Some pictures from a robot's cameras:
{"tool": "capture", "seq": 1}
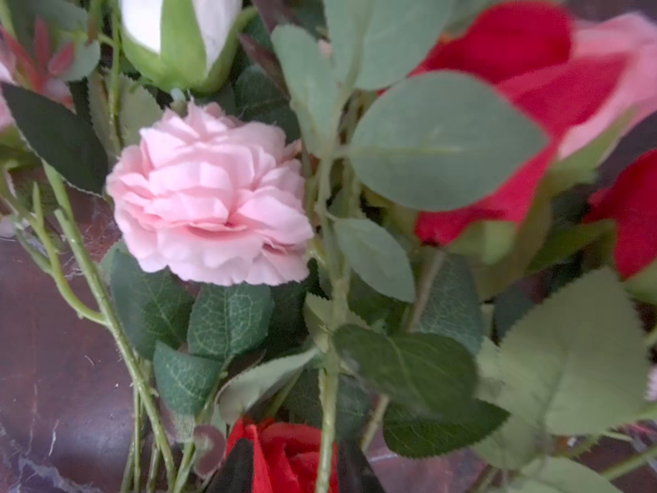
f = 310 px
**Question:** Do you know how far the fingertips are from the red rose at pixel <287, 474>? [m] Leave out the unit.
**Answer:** 0.043

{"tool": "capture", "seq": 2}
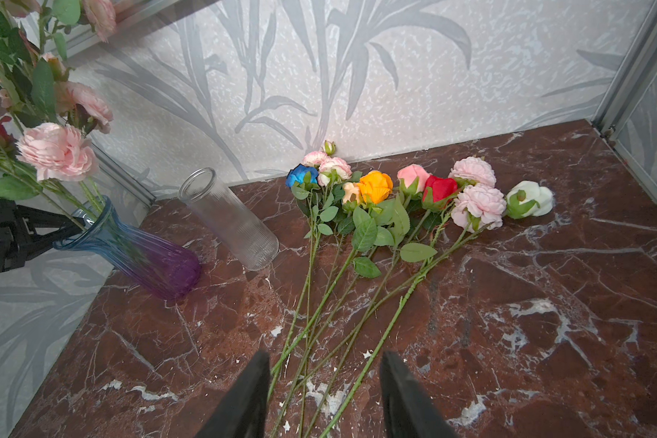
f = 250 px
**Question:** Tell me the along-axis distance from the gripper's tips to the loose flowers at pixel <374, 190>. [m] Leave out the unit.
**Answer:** 0.380

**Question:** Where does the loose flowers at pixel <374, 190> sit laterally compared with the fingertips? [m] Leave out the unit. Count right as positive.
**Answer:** +0.106

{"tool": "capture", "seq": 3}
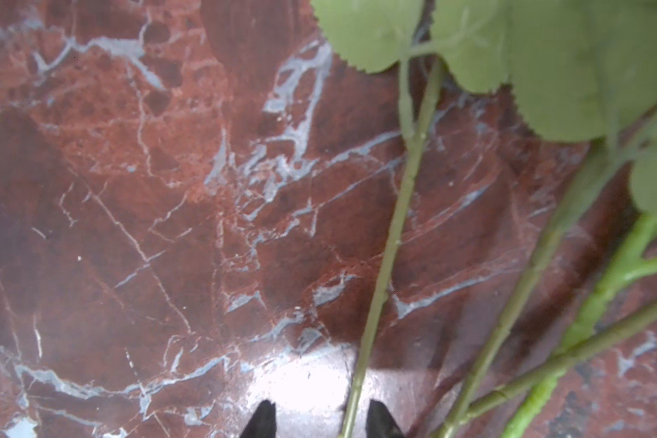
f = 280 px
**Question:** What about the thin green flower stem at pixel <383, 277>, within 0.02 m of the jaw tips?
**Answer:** no

